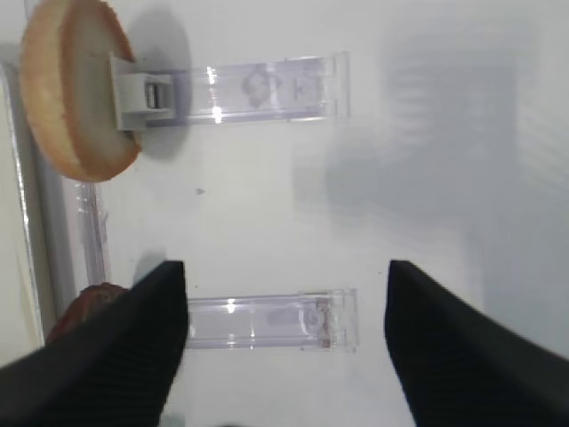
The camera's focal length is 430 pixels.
| measured depth of pixel (x=358, y=91) | 0.258m |
| 3D dist pixel (x=358, y=91) to pixel (x=373, y=56) | 0.021m |
| pixel (x=529, y=117) range from camera | 0.252m |
